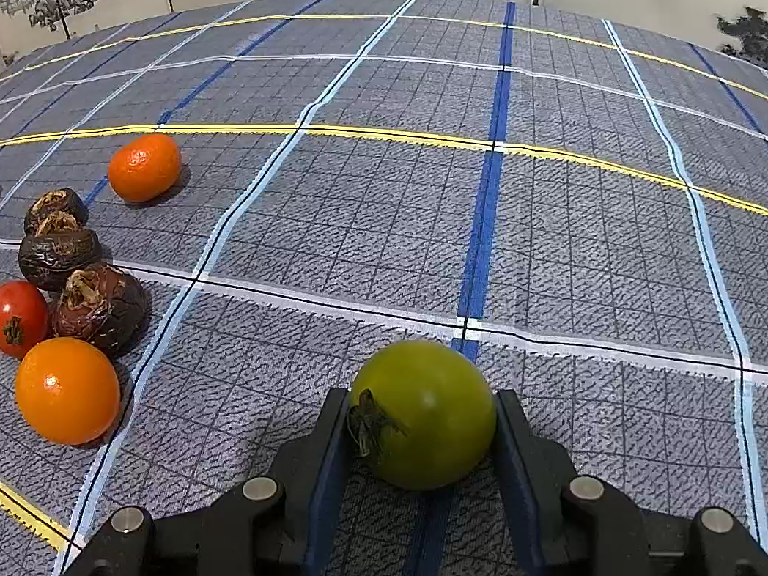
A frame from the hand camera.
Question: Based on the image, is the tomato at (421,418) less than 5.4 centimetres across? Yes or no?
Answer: Yes

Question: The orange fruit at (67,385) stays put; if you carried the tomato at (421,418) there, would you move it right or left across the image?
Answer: left

